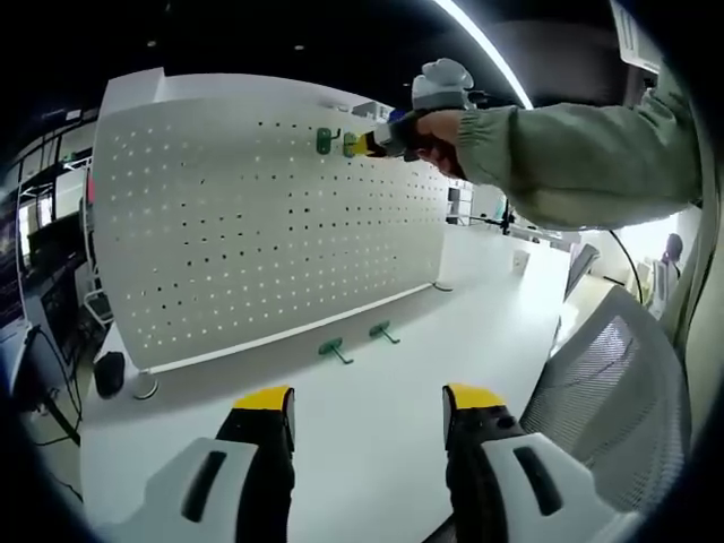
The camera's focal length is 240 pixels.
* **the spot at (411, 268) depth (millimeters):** 559
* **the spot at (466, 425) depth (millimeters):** 70
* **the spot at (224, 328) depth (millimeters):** 307
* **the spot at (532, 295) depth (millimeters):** 591
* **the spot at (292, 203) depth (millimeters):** 325
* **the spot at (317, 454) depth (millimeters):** 189
